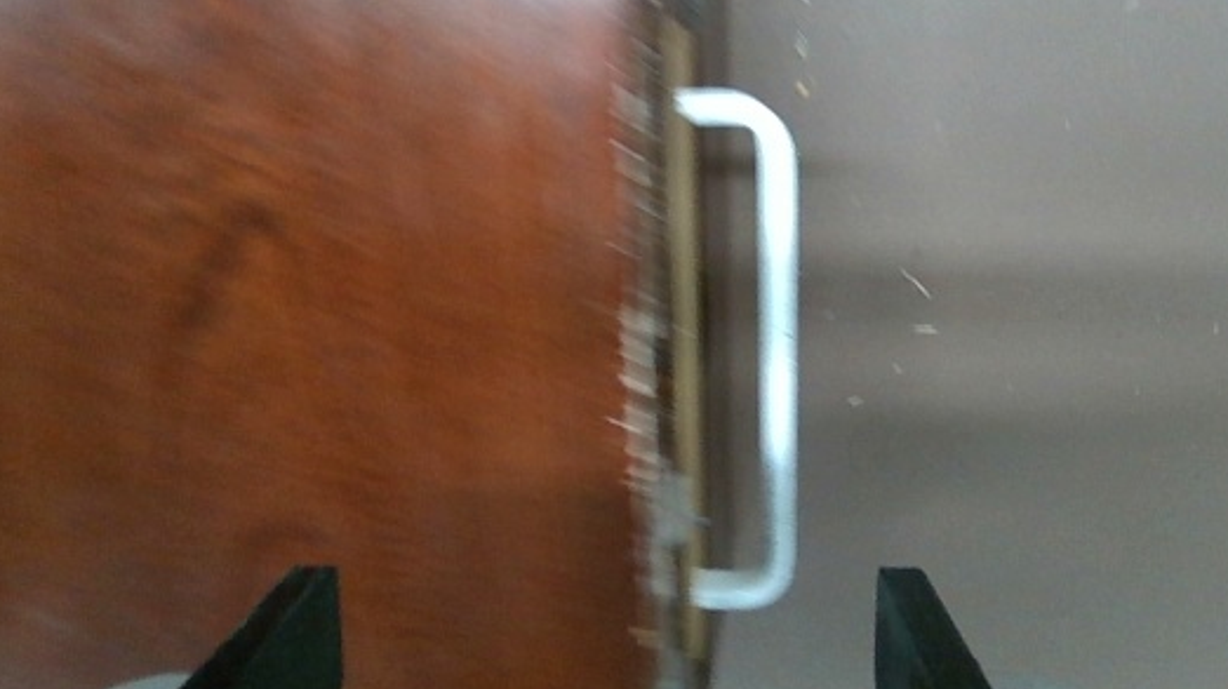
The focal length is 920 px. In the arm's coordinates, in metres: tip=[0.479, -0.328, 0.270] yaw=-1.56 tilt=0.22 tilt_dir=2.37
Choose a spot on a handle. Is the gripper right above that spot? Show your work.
Handle: pixel (777, 342)
Where the gripper would land: (676, 414)
Error right in the image ≈ 0.025 m
Error up in the image ≈ 0.004 m
Image right, in the arm's axes = (cos(yaw), sin(yaw)) = (cos(-1.56), sin(-1.56)) = (0.011, -1.000)
Image up, in the arm's axes = (-sin(yaw), cos(yaw)) = (1.000, 0.011)
Move = error right × image right + error up × image up = 0.025 × (0.011, -1.000) + 0.004 × (1.000, 0.011) = (0.004, -0.025) m
New position = tip + move = (0.479, -0.328) + (0.004, -0.025) = (0.483, -0.353) m
Distance to move = √(0.004² + (-0.025)²) = 0.025 m
Lined up (within 0.02 m)? 0.025 ≥ 0.02, so no
